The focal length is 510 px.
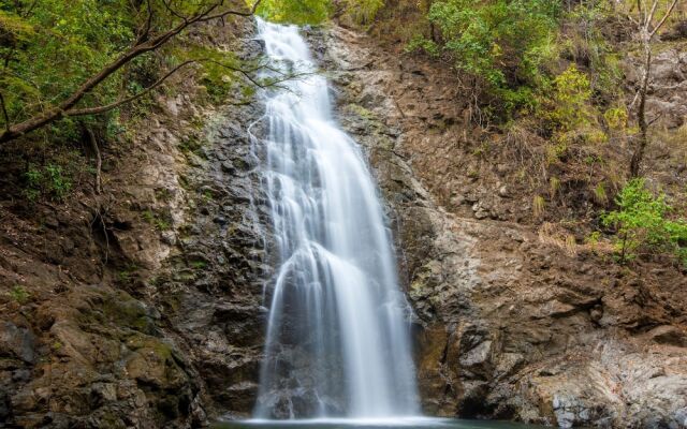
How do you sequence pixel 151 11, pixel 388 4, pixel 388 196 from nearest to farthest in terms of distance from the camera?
pixel 151 11 < pixel 388 196 < pixel 388 4

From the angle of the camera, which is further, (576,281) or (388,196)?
(388,196)

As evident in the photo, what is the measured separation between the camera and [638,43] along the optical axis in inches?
675

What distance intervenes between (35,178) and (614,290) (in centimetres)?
1048

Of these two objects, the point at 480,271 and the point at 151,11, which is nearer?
the point at 151,11

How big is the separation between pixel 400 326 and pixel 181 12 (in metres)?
6.82

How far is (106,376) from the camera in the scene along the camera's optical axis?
5.74 m

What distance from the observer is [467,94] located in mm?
14586

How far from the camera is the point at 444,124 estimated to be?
1419cm

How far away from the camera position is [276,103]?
46.4 feet

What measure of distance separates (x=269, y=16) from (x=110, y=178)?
441 inches

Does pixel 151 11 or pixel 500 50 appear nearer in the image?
pixel 151 11

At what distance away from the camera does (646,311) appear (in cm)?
981

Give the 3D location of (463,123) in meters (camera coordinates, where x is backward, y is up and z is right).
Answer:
(-14.07, 2.51, 3.31)

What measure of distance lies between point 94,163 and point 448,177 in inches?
317

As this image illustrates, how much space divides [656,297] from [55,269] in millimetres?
10676

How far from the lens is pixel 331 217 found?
11.3 m

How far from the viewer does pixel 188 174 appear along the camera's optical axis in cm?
1046

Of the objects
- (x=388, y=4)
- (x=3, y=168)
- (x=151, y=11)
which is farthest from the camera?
(x=388, y=4)

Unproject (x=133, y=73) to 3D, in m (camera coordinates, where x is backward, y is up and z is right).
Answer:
(-10.95, 3.04, -4.51)

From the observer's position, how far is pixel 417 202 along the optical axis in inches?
481

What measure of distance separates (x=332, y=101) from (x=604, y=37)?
32.1 ft

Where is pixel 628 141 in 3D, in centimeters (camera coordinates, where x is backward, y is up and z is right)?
(-1334, 193, 747)
